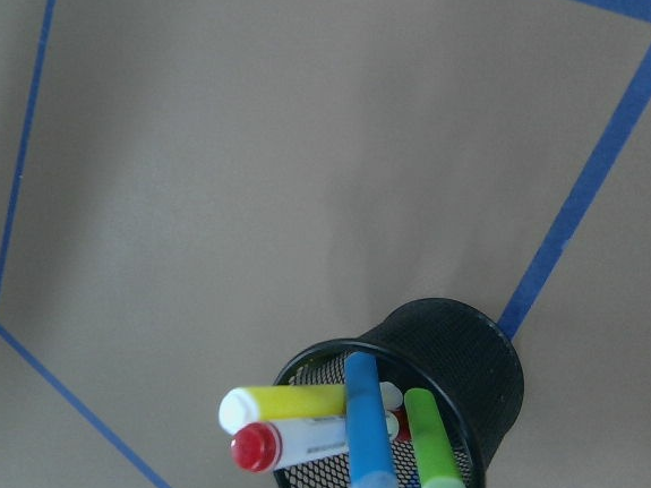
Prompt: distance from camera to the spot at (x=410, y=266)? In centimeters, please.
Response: 29.6 cm

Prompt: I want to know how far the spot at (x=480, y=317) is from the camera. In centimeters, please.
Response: 27.5 cm

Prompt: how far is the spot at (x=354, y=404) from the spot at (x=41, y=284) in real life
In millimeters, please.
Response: 402 mm

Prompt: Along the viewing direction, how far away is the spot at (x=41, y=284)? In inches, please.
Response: 19.1 in

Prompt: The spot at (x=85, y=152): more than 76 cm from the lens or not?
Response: No

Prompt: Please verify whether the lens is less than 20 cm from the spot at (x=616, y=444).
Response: No

